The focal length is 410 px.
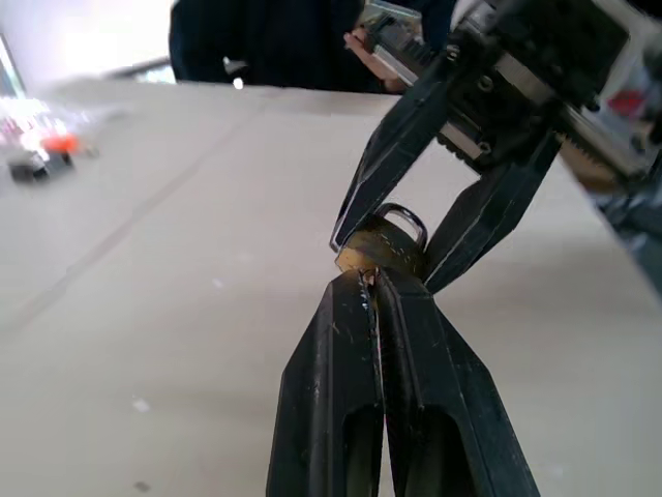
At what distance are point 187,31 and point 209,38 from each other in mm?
45

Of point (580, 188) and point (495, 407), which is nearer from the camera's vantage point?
point (495, 407)

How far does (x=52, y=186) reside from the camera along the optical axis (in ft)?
1.114

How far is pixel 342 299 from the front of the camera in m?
0.078

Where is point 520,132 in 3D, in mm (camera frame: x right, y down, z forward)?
(62, -39, 132)

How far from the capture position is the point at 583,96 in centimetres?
12.1

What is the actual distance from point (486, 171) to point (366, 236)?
0.057m

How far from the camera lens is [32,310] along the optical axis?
0.229 m

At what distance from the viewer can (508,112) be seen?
0.131 meters

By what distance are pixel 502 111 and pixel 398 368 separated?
0.102 metres

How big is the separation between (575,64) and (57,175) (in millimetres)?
393

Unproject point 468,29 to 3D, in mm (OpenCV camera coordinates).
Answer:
(41, -67, 122)

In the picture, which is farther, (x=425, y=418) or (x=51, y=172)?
(x=51, y=172)

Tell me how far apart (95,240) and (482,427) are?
293 mm

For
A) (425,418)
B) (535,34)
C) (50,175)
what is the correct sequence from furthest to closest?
(50,175) → (535,34) → (425,418)

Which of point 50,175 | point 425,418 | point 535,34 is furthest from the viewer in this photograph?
point 50,175

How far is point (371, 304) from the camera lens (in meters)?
0.079

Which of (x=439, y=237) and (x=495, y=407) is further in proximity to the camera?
(x=439, y=237)

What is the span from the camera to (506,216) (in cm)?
11.8

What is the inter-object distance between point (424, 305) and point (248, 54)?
0.845 metres

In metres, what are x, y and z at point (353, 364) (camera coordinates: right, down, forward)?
(0.003, 0.018, 0.064)

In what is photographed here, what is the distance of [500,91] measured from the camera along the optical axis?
12.8 centimetres

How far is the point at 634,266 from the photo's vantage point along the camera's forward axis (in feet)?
0.956
